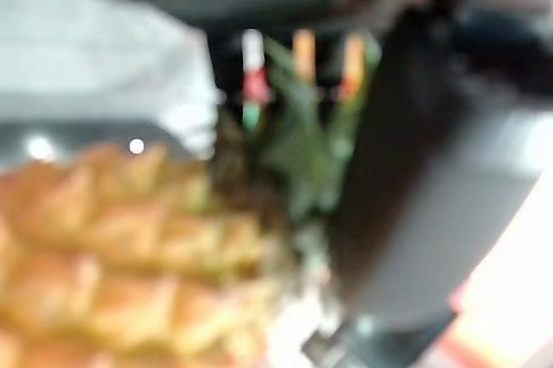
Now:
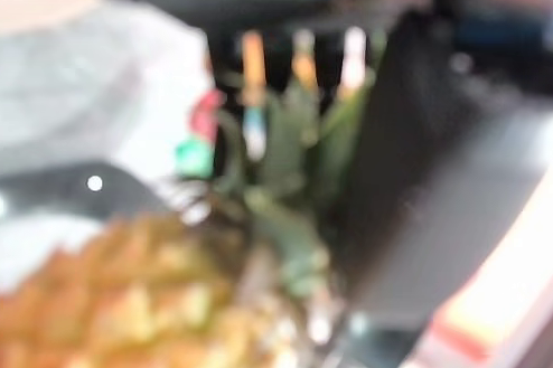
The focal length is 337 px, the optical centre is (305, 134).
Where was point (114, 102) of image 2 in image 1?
[170, 66]
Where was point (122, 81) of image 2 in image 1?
[180, 47]
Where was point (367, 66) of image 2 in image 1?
hidden
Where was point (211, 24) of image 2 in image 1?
on the gripper
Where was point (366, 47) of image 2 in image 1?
hidden
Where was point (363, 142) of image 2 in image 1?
on the gripper
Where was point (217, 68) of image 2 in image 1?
on the gripper
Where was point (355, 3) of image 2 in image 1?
on the gripper
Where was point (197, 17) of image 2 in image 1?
on the gripper
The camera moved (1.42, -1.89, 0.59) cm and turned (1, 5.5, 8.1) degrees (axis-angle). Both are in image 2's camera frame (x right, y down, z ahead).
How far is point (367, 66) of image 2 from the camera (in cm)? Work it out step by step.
Match in image 1: hidden, so can't triangulate
Depth by eye: about 11.3 cm
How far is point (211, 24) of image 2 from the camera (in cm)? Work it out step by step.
Match in image 1: it moves with the camera, so can't triangulate
Depth by eye: about 6.9 cm
